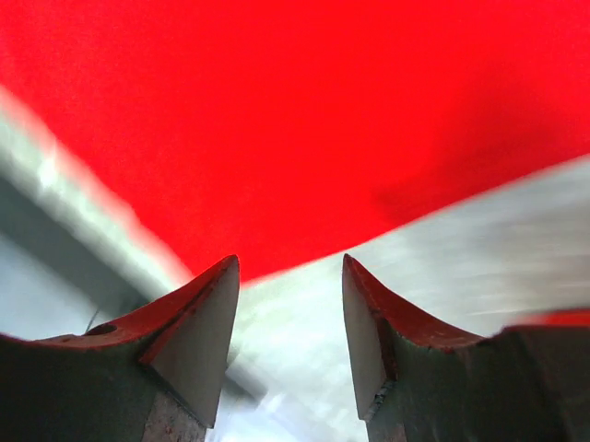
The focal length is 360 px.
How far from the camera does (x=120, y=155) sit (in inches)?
9.58

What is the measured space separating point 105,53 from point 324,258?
18.1 cm

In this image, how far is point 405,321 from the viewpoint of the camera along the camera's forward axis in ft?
0.267

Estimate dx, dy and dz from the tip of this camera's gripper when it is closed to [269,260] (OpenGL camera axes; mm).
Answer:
(-20, -13, -128)

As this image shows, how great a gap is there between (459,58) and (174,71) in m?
0.139

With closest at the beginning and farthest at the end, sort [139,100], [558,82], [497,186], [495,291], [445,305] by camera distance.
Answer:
[558,82]
[497,186]
[139,100]
[495,291]
[445,305]

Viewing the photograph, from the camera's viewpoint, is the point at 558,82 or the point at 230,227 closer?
the point at 558,82

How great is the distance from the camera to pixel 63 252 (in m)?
0.354

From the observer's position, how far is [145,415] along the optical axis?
0.067 meters

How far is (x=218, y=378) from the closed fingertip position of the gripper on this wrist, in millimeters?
51

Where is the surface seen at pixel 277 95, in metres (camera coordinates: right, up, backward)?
(-0.012, 0.063, -0.183)

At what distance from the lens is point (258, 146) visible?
0.208 metres

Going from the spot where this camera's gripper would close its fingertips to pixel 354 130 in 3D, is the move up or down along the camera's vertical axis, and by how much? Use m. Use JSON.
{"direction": "up", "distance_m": 0.064}

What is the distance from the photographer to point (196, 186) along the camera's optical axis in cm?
24.4

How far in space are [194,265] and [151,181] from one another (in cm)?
8.8

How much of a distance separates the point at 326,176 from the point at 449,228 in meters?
0.078

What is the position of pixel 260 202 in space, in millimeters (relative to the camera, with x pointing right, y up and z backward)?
(-27, 11, -238)

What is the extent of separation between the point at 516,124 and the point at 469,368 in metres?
0.154

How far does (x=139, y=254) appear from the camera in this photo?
1.055 ft

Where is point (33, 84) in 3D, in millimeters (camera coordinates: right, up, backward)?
(-166, 84, -222)

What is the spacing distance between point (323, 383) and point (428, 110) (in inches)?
13.12

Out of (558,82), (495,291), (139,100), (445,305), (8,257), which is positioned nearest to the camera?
(558,82)

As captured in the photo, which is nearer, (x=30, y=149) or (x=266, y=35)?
(x=266, y=35)

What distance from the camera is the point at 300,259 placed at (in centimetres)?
26.6

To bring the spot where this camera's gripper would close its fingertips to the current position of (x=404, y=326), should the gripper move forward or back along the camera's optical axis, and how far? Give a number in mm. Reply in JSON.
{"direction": "back", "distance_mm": 71}

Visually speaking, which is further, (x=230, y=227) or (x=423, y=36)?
(x=230, y=227)

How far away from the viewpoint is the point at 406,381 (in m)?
0.057
